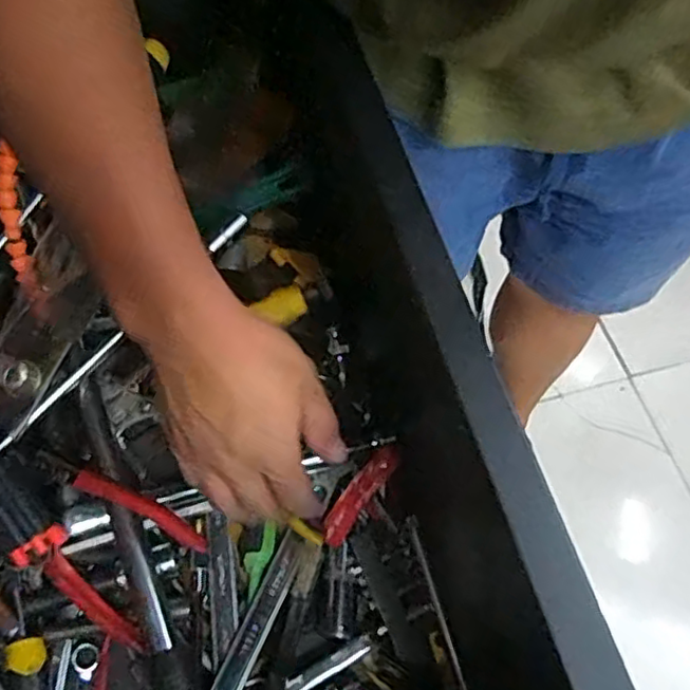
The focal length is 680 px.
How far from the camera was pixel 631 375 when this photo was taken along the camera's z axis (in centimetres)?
123.3

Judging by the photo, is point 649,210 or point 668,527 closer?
point 649,210

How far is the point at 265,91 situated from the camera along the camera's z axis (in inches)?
20.27

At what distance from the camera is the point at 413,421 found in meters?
0.501

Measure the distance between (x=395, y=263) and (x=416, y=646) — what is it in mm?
274

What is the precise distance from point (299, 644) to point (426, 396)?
193 millimetres

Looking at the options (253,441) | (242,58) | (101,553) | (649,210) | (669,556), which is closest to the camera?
(253,441)

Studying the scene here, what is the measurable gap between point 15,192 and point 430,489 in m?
0.373

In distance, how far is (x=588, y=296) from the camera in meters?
0.687

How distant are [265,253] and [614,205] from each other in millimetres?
280

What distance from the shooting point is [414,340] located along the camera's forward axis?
518 mm

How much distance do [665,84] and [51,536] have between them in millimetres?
478

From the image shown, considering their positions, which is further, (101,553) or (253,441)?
(101,553)

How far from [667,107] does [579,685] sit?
0.374m

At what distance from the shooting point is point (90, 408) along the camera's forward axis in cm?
44.2

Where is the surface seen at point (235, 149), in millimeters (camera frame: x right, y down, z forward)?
(-86, -151, 525)

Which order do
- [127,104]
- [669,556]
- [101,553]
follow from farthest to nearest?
[669,556], [101,553], [127,104]

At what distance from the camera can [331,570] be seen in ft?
1.506

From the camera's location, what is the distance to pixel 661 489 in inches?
47.10

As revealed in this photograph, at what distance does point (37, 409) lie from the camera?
436mm

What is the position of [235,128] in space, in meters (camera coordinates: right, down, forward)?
(-0.085, -0.166, 0.520)

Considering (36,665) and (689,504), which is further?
(689,504)

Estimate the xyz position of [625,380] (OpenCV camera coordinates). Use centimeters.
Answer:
(48.1, 6.4, 122.5)
